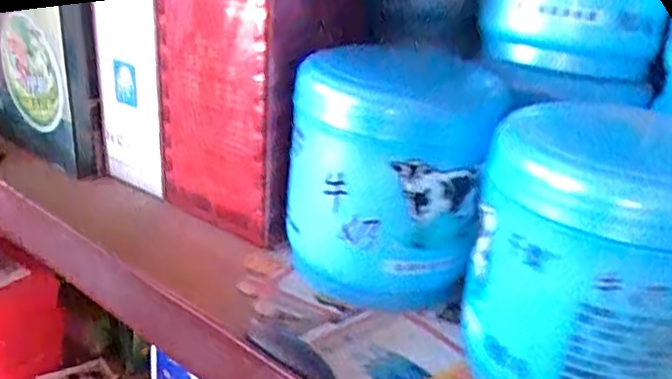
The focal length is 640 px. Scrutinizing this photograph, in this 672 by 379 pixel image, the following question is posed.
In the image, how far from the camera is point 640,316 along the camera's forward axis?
0.442 ft

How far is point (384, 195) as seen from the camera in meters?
0.178

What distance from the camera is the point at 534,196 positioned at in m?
0.147

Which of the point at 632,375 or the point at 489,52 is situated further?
the point at 489,52

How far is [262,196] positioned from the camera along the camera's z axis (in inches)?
8.51

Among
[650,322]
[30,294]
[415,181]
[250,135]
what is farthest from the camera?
[30,294]

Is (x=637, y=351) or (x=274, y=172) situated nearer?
(x=637, y=351)

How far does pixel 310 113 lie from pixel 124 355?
9.59 inches

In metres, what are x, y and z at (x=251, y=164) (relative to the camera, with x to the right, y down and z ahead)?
(-0.028, -0.008, 0.214)

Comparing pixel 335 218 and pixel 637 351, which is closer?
pixel 637 351

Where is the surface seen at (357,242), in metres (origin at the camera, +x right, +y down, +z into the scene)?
(0.006, 0.016, 0.188)

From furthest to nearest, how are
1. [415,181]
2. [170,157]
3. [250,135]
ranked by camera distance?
1. [170,157]
2. [250,135]
3. [415,181]

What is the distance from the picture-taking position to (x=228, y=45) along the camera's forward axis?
8.34 inches

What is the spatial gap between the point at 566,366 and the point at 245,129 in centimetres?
12.2

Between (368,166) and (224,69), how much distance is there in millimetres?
66

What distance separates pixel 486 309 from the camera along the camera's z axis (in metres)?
0.161

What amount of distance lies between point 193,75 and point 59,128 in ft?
0.278

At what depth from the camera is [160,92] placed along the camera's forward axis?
237mm

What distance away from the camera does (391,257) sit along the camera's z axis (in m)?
0.187

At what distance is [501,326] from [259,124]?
99mm

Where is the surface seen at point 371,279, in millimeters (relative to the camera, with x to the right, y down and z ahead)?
(11, 27, 191)

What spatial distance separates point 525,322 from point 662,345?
2.9 cm

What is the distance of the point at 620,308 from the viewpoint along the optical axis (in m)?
0.136
